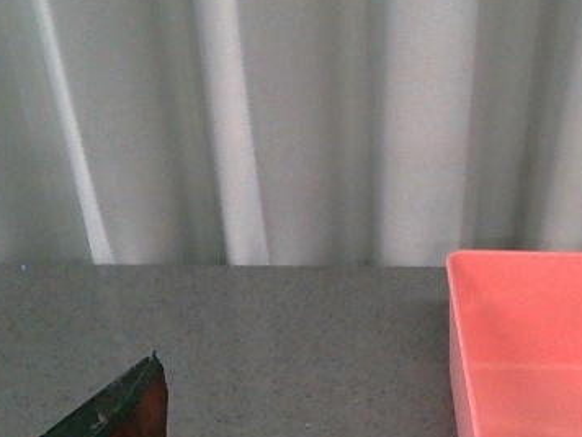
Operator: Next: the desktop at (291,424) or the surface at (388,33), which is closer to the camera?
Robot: The desktop at (291,424)
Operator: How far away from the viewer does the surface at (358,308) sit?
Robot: 61.9 cm
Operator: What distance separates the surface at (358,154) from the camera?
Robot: 65.0 cm
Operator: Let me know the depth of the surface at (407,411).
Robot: 48.6 cm
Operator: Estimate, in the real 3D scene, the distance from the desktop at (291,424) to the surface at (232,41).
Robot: 32.1 cm
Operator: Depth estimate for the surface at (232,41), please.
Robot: 57.1 cm
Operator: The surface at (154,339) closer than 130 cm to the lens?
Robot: Yes
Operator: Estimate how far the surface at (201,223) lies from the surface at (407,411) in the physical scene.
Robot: 32.7 cm
